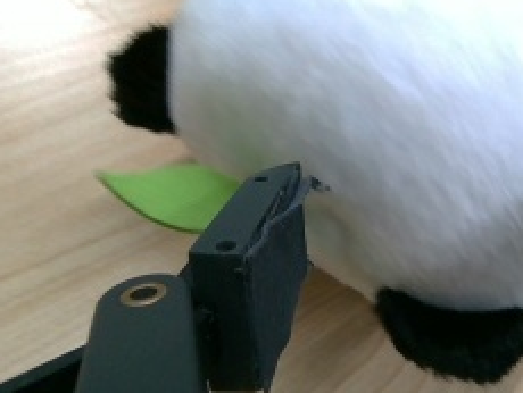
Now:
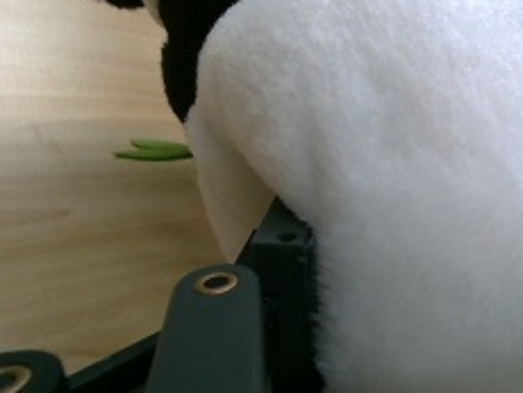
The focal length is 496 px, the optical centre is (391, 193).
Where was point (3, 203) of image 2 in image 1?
[64, 65]
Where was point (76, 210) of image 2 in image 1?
hidden
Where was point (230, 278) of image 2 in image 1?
on the gripper
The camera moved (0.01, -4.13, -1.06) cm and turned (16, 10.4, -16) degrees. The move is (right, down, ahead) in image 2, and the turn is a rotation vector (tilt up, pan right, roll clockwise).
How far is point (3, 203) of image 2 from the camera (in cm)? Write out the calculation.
Match in image 1: (64, 65)
Lens distortion: small
With the camera's turn undone = (64, 65) rotated by (-16, -10.4, 16) degrees = (-21, 93)
Parallax in y = 93 - 203 = -110 px
Pixels from centre = 93 - 193 = -100 px
Depth = (focal length × move down - pixels from centre × move ahead) / parallax = (496 × (-4.13) - (-100) × (-1.06)) / (-110) = (-2048.48 - 106) / (-110) = -2154.48 / (-110) = 19.6 cm
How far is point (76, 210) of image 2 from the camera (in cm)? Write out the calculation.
Match in image 1: hidden, so can't triangulate
Estimated depth ≈ 20.7 cm
